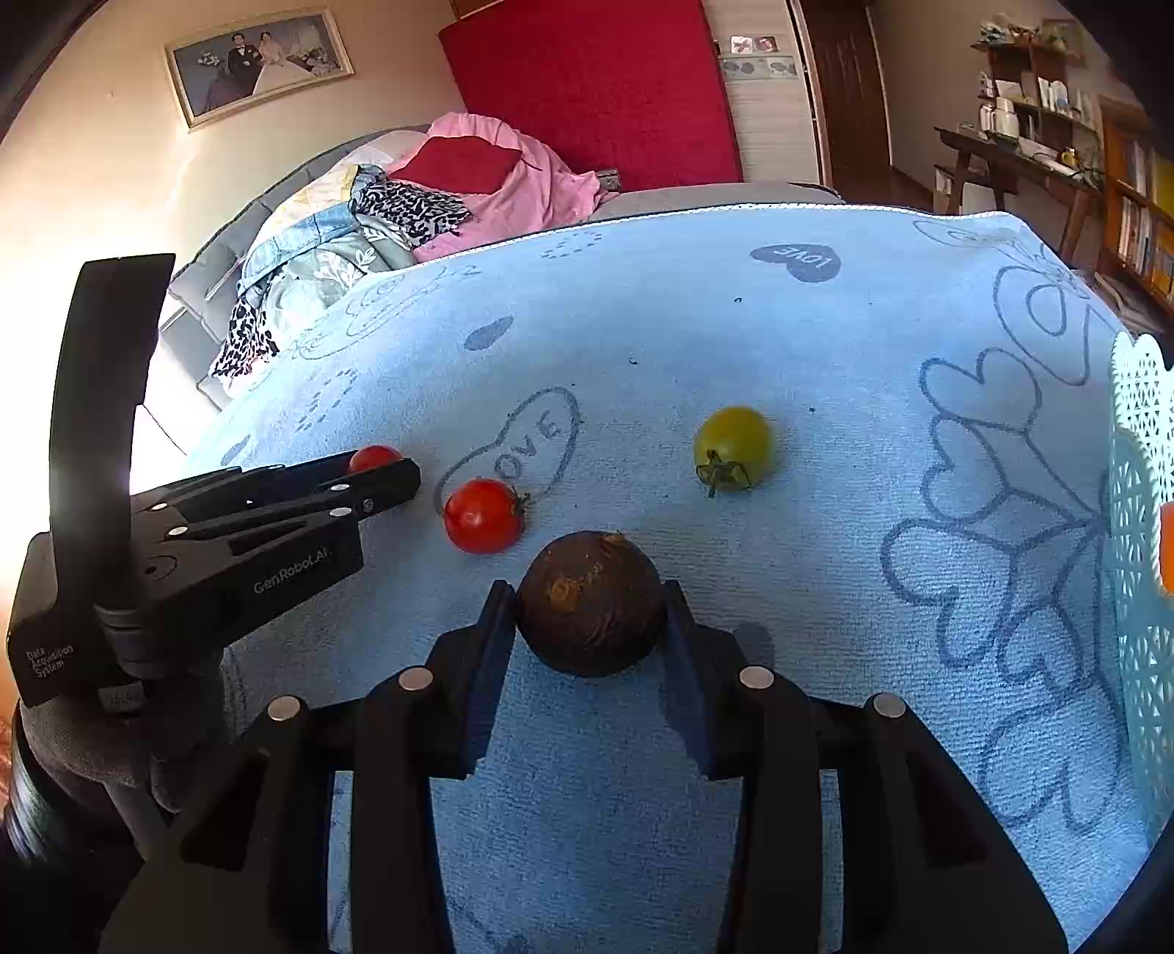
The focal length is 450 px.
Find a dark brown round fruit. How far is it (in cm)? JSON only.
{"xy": [588, 594], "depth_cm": 10.6}
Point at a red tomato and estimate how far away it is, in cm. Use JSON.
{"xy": [483, 514], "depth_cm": 14.8}
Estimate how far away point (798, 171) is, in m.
2.259
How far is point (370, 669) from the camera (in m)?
0.139
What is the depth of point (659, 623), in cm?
10.6
